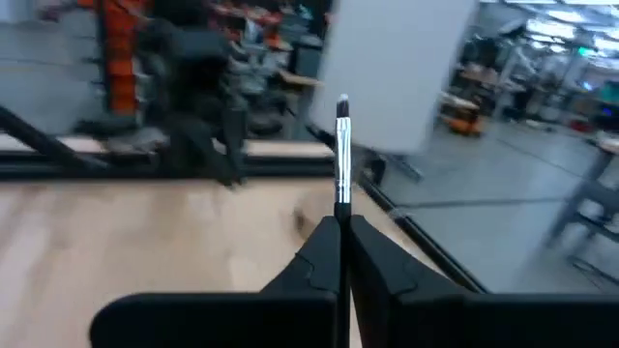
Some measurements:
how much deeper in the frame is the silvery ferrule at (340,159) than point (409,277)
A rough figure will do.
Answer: roughly 49 mm
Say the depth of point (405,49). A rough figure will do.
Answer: roughly 337 mm
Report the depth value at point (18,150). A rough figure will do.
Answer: roughly 488 mm
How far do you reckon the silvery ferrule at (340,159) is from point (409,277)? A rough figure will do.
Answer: roughly 57 mm
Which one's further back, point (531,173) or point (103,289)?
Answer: point (531,173)
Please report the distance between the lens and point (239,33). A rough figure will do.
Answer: roughly 1890 mm
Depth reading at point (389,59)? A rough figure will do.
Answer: roughly 342 mm
